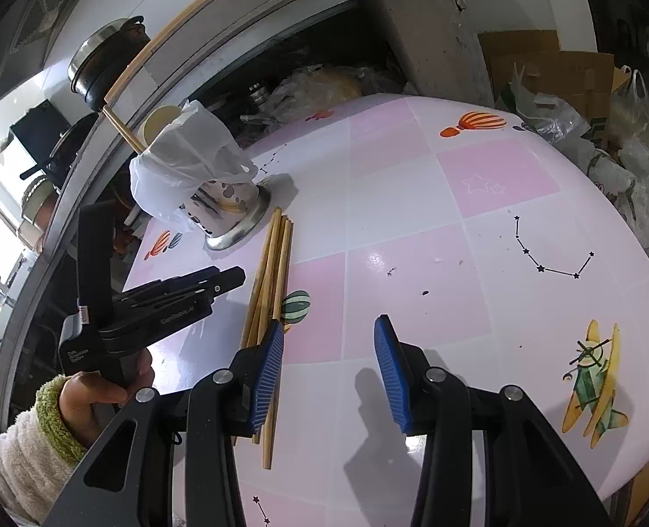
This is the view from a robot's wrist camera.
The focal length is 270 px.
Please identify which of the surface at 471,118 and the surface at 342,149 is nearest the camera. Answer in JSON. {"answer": "surface at 471,118"}
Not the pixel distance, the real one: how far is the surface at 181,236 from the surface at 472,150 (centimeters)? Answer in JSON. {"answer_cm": 47.1}
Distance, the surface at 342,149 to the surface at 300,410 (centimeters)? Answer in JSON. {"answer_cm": 30.9}
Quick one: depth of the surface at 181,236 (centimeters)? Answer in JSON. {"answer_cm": 44.5}
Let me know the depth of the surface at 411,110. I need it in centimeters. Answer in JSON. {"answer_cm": 32.3}
